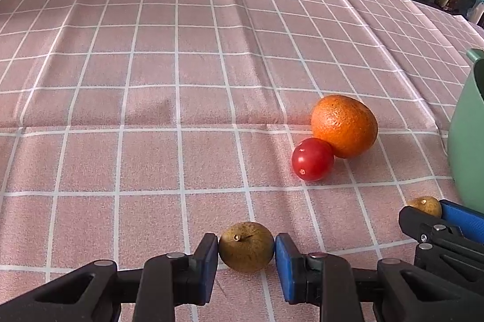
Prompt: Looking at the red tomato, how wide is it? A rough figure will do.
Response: 3 centimeters

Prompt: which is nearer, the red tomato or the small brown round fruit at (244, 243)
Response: the small brown round fruit

